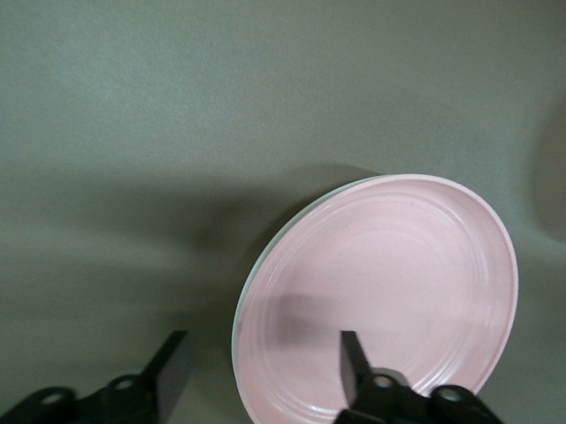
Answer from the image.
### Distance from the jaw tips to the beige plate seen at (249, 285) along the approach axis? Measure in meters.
roughly 0.036 meters

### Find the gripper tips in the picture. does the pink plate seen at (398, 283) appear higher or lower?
higher

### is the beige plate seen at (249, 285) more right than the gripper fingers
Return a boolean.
false

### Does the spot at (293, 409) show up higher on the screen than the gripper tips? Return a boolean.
false

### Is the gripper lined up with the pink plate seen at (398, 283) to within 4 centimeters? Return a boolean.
false

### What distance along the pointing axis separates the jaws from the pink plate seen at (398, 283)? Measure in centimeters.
roughly 7.7 centimeters

